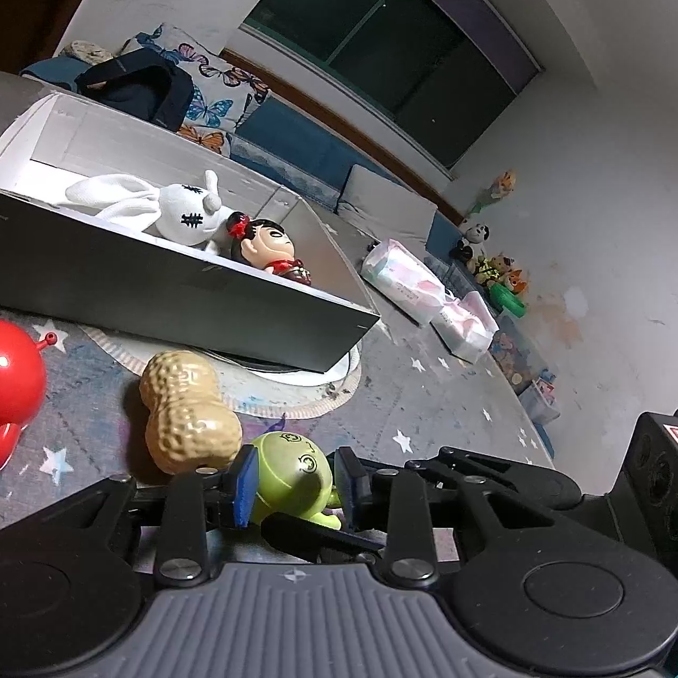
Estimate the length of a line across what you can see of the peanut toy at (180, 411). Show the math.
Actual size ≈ 3.7 cm
Edges: (148, 415), (227, 406)
Apparent size = √((227 − 148)² + (415 − 406)²) = 80 px
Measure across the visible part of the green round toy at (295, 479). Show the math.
Actual size ≈ 3.7 cm
Edges: (295, 433), (295, 516)
Apparent size = 516 − 433 = 83 px
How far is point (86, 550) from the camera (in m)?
0.060
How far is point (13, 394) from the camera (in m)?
0.119
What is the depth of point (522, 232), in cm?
221.7
